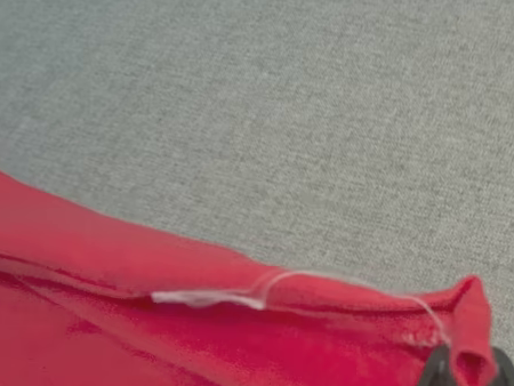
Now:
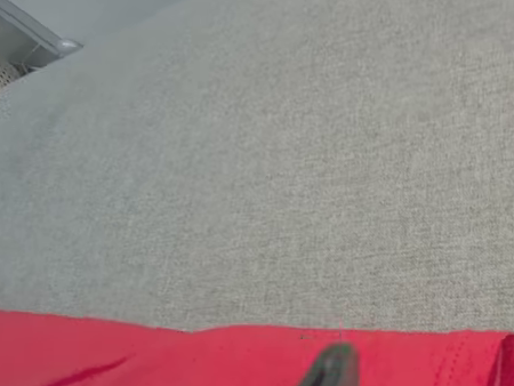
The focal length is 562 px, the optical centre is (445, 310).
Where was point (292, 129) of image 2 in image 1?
[291, 106]
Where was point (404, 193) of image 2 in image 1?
[417, 263]
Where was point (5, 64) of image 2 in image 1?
out of view
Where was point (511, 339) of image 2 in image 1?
moved
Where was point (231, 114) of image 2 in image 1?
[212, 45]
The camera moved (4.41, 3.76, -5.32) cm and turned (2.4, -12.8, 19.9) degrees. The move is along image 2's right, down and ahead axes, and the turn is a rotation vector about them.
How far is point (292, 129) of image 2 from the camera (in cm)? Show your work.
In image 1: (291, 106)
Lens distortion: small
With the camera's turn undone = (291, 106) rotated by (-2.4, 12.8, -19.9) degrees = (367, 180)
Parallax in x = 367 - 292 = 75 px
Pixels from centre = 367 - 445 = -78 px
Depth = (focal length * move right - pixels from centre * move ahead) / parallax = (562 * 4.41 - (-78) * (-5.32)) / 75 = (2478.42 - 414.96) / 75 = 2063.46 / 75 = 27.5 cm
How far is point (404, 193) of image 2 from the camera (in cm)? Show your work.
In image 1: (417, 263)
Lens distortion: small
With the camera's turn undone = (417, 263) rotated by (-2.4, 12.8, -19.9) degrees = (530, 277)
Parallax in x = 530 - 404 = 126 px
Pixels from centre = 530 - 445 = 85 px
Depth = (focal length * move right - pixels from centre * move ahead) / parallax = (562 * 4.41 - 85 * (-5.32)) / 126 = (2478.42 - (-452.2)) / 126 = 2930.62 / 126 = 23.3 cm
